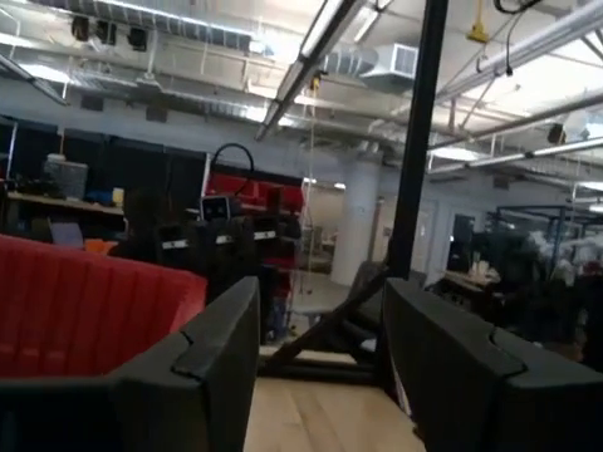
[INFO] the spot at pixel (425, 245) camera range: 5923 millimetres
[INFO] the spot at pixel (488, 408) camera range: 62 millimetres
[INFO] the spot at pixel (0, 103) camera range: 4966 millimetres
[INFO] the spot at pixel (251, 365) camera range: 91 millimetres
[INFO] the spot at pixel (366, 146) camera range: 6104 millimetres
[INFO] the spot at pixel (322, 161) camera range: 5972 millimetres
